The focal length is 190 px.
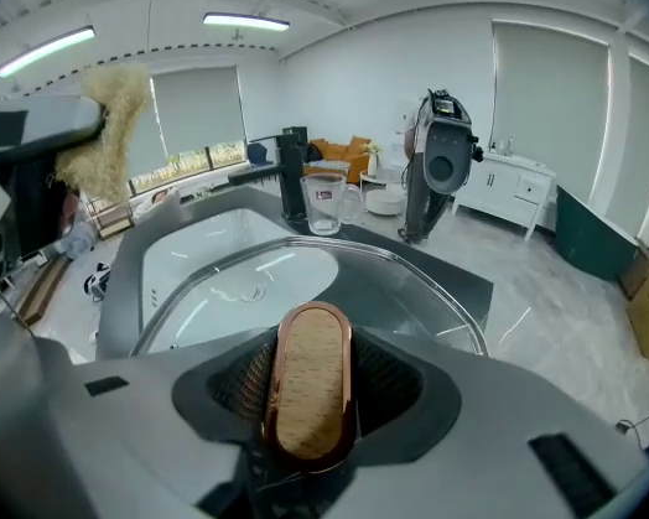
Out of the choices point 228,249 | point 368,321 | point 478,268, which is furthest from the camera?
point 478,268

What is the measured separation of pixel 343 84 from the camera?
7.875ft

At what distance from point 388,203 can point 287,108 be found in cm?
352.0

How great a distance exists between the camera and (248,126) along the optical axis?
3215 millimetres

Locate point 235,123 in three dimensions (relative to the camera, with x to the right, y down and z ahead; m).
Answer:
(-1.856, -2.816, 3.072)

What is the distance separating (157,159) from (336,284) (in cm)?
427.6

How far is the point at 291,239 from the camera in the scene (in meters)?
0.349

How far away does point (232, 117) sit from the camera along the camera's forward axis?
295.2cm

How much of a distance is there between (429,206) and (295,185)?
1402 millimetres

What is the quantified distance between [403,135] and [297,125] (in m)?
2.505

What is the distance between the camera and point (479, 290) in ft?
0.720

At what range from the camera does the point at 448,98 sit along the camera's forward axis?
840 mm

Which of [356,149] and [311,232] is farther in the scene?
[356,149]

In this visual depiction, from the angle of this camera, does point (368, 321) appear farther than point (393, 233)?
No

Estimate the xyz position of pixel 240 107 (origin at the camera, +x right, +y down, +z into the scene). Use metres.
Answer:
(-1.738, -3.130, 2.932)

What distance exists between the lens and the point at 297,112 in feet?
10.791

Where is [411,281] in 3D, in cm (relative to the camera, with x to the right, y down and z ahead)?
(12.0, 3.2, 24.7)

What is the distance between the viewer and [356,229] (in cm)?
36.5

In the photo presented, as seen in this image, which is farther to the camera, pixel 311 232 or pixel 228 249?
pixel 228 249

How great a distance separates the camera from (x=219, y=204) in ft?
1.788

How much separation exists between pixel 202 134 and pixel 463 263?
4.561m

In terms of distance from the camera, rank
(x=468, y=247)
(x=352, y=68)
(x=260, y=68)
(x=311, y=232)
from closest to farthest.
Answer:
(x=311, y=232)
(x=468, y=247)
(x=352, y=68)
(x=260, y=68)

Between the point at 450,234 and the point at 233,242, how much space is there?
75.98 inches
